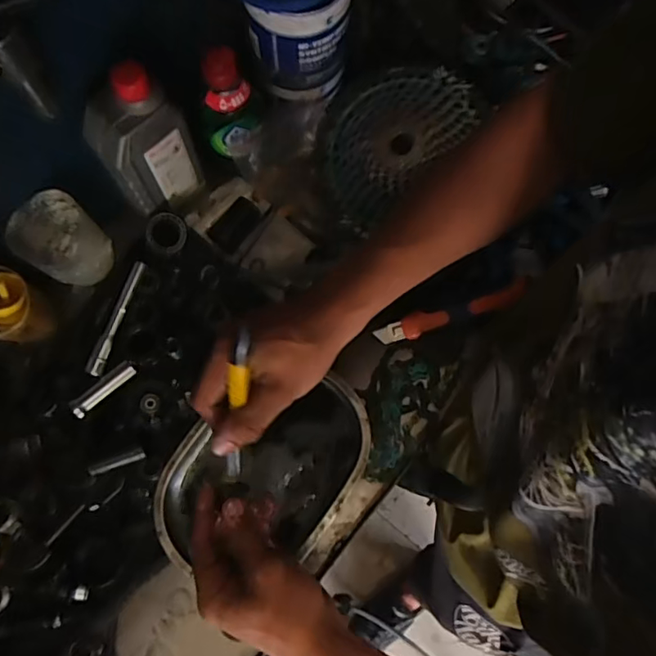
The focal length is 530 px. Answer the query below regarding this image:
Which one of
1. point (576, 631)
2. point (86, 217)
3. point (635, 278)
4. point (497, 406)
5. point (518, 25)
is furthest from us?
point (518, 25)

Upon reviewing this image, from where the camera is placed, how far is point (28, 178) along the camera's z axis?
1.541 feet

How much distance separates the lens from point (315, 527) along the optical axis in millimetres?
503

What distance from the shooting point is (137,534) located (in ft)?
1.677

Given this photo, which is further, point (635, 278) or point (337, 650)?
point (337, 650)

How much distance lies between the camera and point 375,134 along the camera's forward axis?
1.857 feet

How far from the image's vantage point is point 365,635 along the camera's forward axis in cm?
119.2

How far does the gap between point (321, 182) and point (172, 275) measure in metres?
0.194

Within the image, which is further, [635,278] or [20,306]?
[20,306]

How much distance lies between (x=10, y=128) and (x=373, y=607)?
115.2 centimetres

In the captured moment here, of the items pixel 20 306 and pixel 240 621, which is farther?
pixel 20 306

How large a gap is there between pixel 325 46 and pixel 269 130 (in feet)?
0.338

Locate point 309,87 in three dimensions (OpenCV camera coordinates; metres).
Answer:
(-0.019, -0.250, 0.554)

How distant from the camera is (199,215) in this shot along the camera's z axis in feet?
1.990

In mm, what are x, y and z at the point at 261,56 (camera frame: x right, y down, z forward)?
(-66, -269, 527)

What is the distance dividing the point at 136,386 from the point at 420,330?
0.296 metres

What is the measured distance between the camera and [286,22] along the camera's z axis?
0.466m

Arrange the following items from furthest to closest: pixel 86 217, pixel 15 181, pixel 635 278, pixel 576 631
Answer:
pixel 86 217 → pixel 15 181 → pixel 576 631 → pixel 635 278

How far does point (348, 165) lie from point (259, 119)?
0.341ft

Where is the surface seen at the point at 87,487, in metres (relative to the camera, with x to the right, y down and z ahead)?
(-0.232, 0.153, 0.514)

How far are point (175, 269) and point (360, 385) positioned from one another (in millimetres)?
235

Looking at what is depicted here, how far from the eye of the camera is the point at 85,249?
21.48 inches

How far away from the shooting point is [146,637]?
492mm
